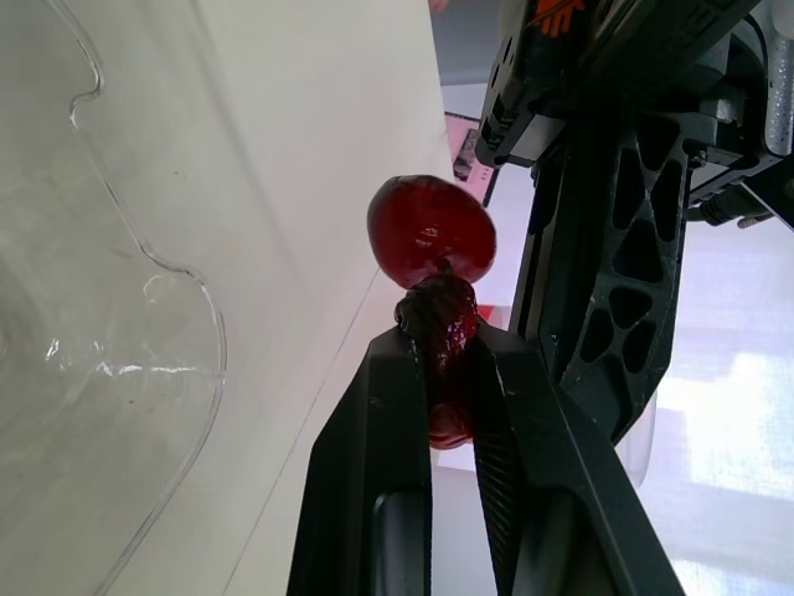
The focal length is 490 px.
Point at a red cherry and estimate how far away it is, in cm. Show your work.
Position in the image: (431, 229)
Opposite edges: (370, 235), (491, 224)
Size in the image = √((491 − 370)² + (235 − 224)²) = 121 px
Real size ≈ 2.7 cm
Depth = focal length × real size / size in the image = 490 × 2.7 / 121 = 10.9 cm
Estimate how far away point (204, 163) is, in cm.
24.6
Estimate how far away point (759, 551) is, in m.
0.632
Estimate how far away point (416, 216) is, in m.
0.101
